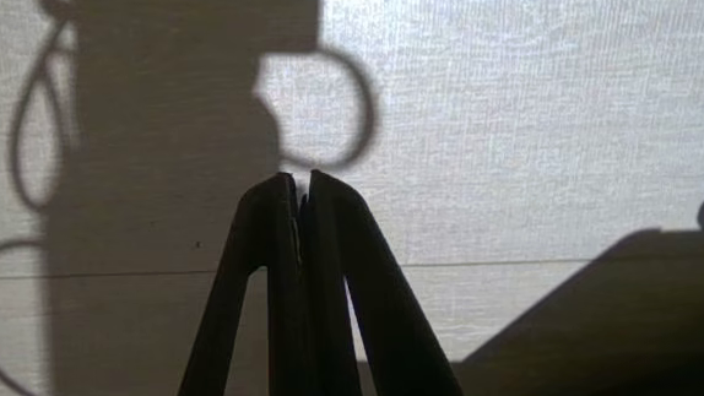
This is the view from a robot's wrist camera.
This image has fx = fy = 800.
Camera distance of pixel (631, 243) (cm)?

49.1

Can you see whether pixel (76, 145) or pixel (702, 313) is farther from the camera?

pixel (702, 313)

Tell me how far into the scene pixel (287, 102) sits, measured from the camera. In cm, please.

43.7

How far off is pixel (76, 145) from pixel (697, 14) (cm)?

33.5

